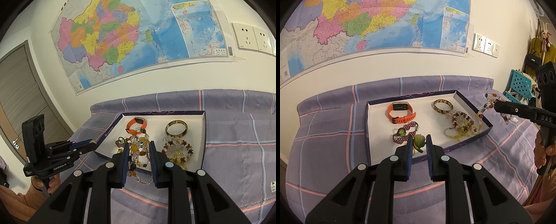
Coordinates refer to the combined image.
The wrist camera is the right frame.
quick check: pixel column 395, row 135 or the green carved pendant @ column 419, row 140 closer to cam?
green carved pendant @ column 419, row 140

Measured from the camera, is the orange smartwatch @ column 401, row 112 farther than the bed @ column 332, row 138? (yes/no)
yes

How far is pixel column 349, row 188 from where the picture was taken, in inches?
1.7

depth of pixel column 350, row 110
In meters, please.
0.265

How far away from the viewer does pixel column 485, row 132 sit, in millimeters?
224

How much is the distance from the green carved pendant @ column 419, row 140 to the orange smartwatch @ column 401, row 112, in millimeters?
178

